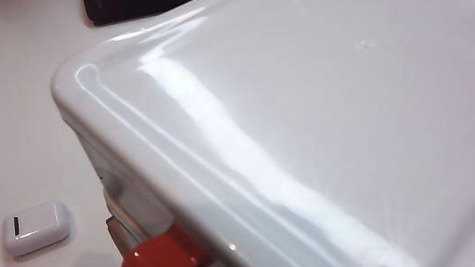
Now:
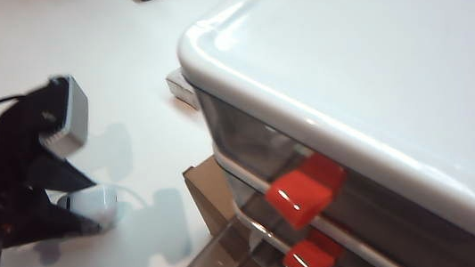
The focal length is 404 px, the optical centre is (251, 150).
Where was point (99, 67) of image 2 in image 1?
[39, 91]
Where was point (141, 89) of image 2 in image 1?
hidden
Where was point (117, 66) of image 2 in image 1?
hidden
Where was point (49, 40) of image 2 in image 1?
out of view
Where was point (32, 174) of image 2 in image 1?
out of view
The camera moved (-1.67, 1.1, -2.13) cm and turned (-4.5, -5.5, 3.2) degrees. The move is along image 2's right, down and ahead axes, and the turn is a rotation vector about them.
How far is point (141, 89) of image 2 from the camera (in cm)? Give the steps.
In image 1: hidden, so can't triangulate
Estimated depth ~ 53.9 cm
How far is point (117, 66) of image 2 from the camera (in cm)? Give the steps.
In image 1: hidden, so can't triangulate
Estimated depth ~ 58.0 cm
